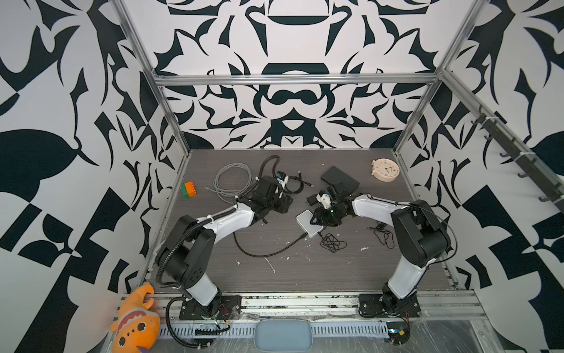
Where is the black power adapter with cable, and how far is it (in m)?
(329, 241), 0.902 m
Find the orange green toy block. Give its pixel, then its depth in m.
(188, 189), 1.041 m
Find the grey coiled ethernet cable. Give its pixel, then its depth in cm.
(220, 174), 111.8 cm
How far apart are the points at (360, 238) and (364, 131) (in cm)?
58.6
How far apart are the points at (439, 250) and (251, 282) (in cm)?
60.8
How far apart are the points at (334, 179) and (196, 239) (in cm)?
77.5
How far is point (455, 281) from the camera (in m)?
0.861
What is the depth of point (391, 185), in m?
1.099
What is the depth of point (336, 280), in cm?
81.6
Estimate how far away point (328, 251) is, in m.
0.882
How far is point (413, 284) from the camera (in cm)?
59.3
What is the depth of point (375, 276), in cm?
83.4
